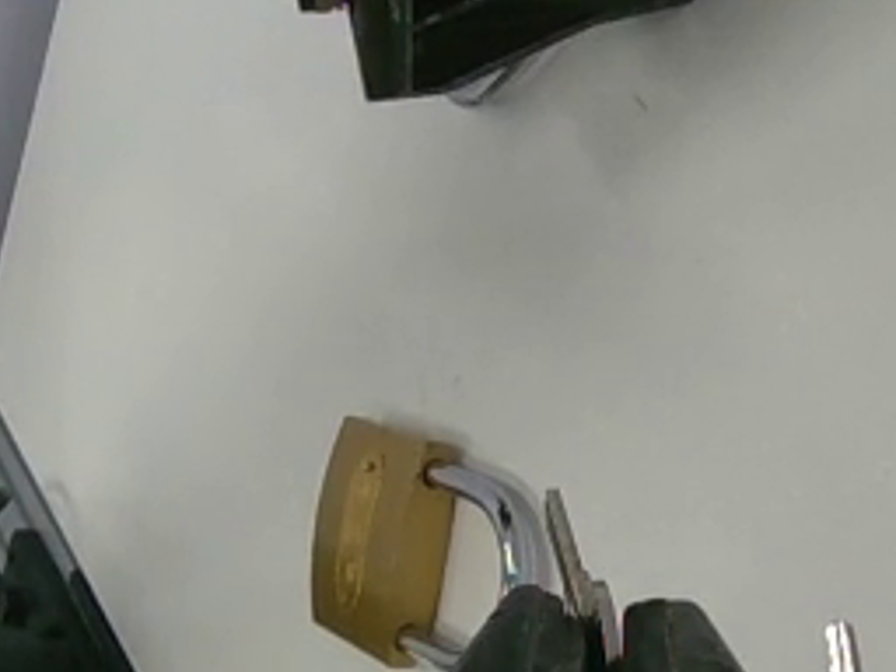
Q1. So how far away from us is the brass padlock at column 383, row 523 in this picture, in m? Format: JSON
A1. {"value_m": 0.397}

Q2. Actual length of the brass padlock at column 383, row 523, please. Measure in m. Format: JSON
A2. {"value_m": 0.065}

